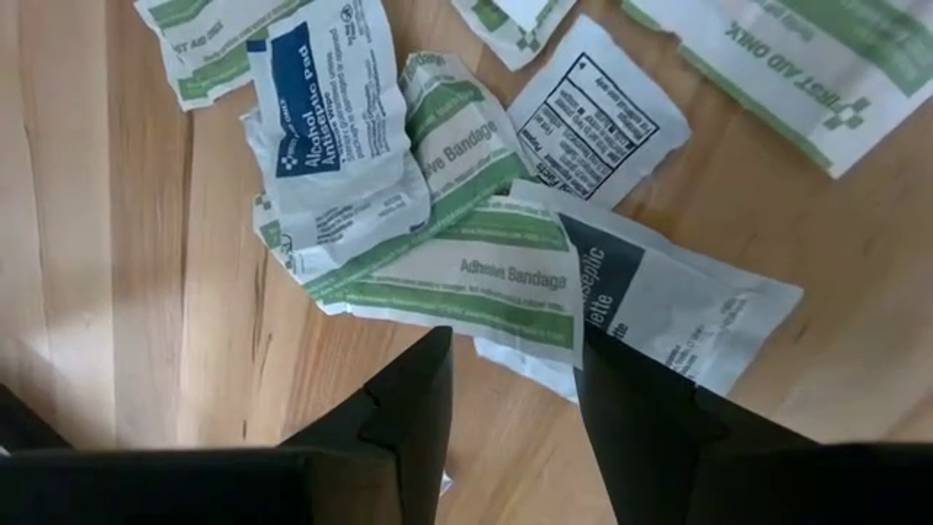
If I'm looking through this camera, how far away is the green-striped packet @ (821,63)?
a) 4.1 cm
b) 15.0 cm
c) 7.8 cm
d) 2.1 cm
c) 7.8 cm
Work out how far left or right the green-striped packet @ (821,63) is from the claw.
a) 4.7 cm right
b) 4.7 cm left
a) 4.7 cm right
